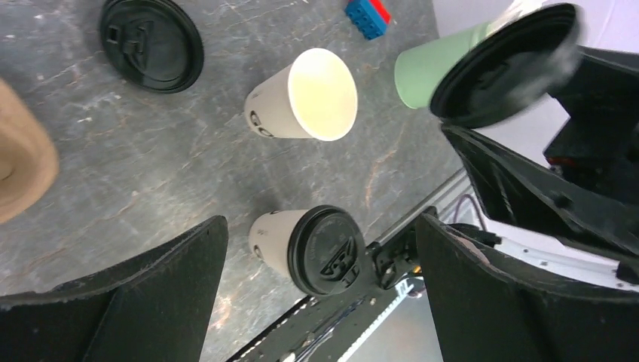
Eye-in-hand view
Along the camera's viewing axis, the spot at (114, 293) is 70 millimetres out.
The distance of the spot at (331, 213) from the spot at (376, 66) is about 327 millimetres.
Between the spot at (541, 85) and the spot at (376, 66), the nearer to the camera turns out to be the spot at (541, 85).
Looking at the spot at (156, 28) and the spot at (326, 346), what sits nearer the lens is the spot at (156, 28).
